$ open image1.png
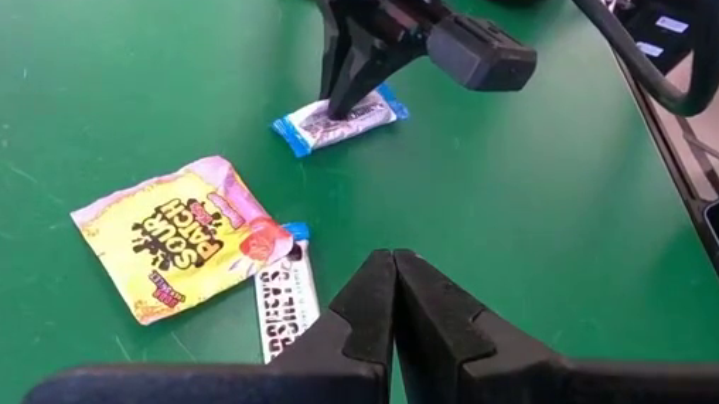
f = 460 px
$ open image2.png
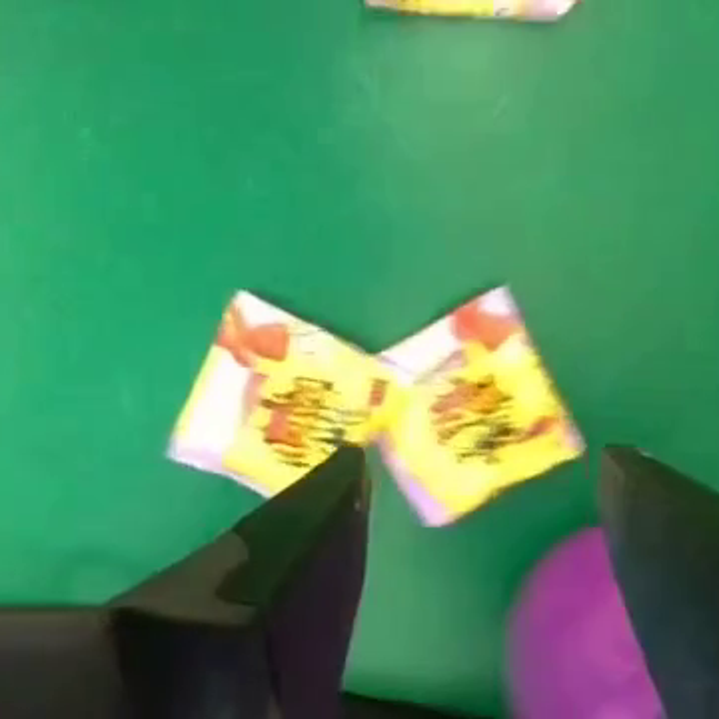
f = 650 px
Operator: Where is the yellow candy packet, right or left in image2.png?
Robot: right
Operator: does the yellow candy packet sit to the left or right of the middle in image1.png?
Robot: left
